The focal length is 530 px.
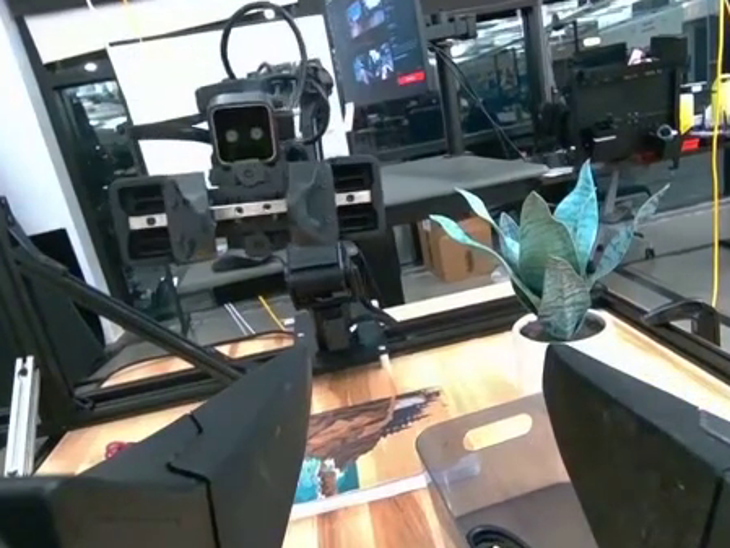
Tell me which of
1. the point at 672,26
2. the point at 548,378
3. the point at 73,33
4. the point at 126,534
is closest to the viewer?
the point at 126,534

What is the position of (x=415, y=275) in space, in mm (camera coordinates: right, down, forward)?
(340, 11, 3504)

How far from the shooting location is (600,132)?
2125 millimetres

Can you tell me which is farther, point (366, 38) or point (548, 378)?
point (366, 38)

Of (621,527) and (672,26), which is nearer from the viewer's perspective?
(621,527)

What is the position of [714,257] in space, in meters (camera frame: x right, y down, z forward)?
(1.985, -0.092, 2.885)

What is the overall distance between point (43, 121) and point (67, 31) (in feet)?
1.72

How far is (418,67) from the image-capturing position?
1.03 m

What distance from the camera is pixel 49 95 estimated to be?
3.19 meters

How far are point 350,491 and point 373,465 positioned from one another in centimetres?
3.6

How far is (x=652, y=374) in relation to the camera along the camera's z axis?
53.0 cm

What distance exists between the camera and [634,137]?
2.16 m

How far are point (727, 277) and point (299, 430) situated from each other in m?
3.17

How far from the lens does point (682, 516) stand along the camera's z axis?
63mm

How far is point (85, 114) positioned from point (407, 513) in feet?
11.69

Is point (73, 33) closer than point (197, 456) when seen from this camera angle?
No

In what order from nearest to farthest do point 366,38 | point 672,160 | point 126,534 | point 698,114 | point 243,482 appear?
point 126,534, point 243,482, point 366,38, point 672,160, point 698,114

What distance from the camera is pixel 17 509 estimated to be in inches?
1.38

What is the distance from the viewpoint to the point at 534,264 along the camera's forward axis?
464mm

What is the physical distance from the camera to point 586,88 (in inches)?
81.27

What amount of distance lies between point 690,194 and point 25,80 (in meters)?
4.22

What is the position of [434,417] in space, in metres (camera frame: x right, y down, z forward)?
(0.072, 0.145, 0.532)

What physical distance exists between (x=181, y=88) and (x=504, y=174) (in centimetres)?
232.0
